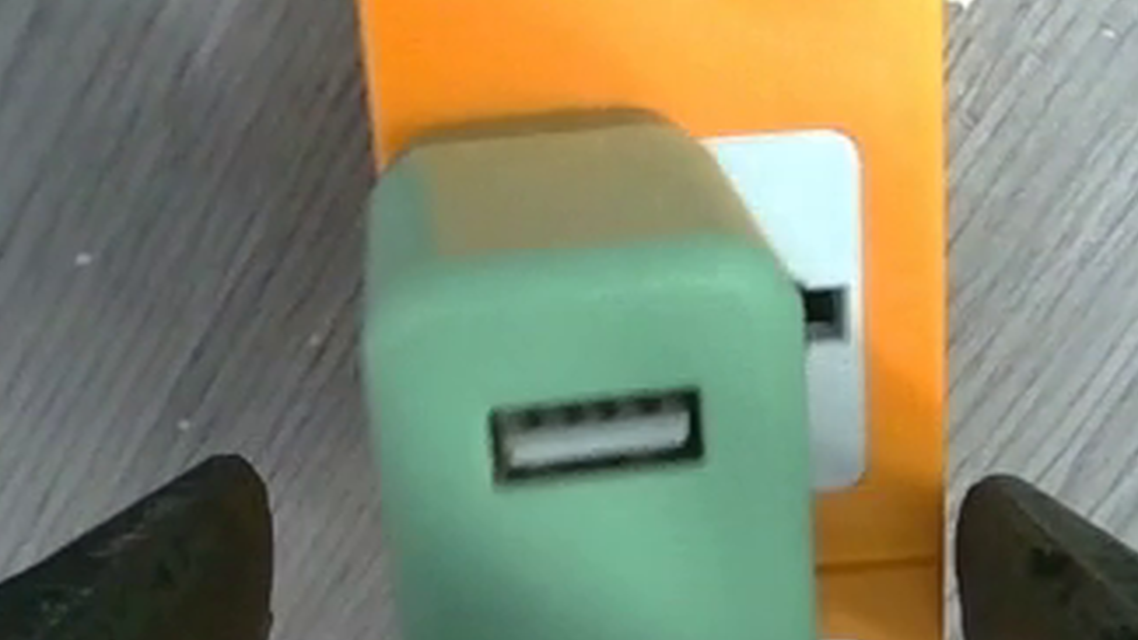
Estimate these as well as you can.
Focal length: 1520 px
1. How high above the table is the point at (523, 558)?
around 0.077 meters
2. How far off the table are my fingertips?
around 0.021 meters
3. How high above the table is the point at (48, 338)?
around 0.000 meters
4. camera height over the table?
around 0.157 meters
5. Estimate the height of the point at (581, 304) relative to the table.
around 0.076 meters
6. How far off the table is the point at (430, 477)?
around 0.077 meters
